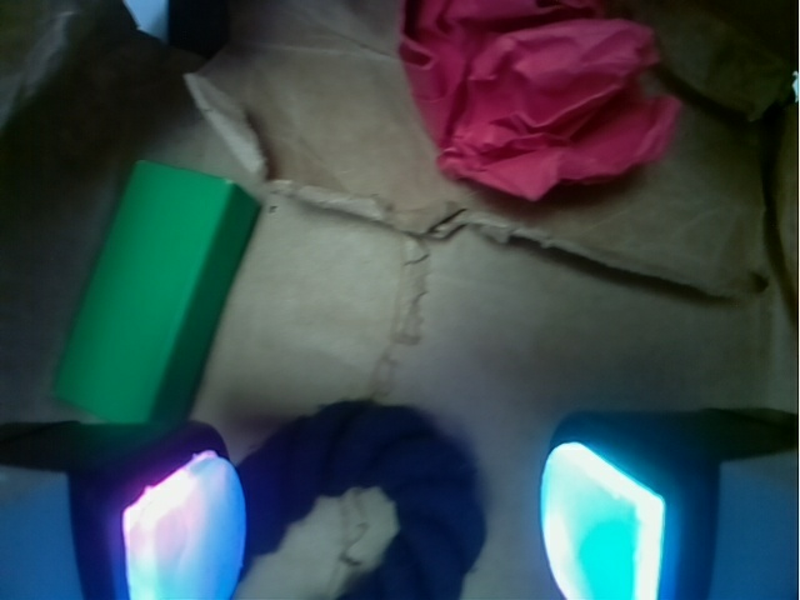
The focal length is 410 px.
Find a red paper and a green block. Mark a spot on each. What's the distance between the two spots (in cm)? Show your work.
Red paper: at (531, 103), depth ≈ 7.6 cm
Green block: at (163, 278), depth ≈ 9.6 cm
Difference across the image ≈ 8.6 cm
Depth difference = 9.6 - 7.6 = 2.0 cm
Straight-line distance = √(difference across the image² + depth difference²) = √(8.6² + 2.0²) = 8.8 cm
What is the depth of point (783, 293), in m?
0.093
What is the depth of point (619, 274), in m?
0.098
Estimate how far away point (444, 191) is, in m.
0.101
